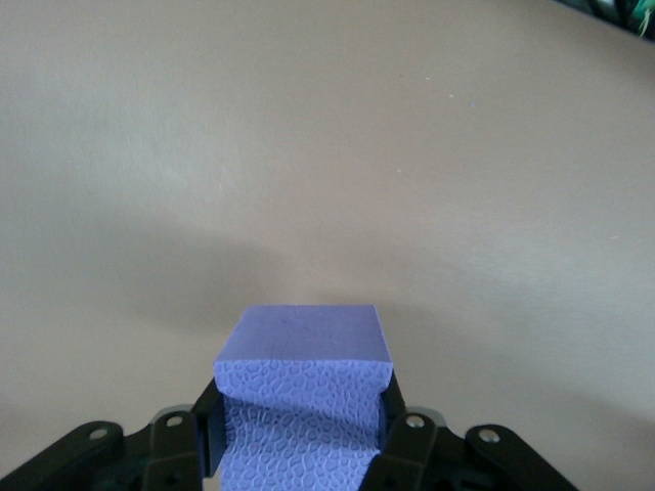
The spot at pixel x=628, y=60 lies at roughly 28.4 cm from the camera.
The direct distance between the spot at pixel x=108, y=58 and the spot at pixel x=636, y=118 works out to 38.0 cm.
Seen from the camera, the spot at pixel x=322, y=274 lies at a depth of 29.2 cm.
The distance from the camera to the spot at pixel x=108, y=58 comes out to 27.5 cm.
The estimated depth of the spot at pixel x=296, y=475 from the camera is 13.5 cm.
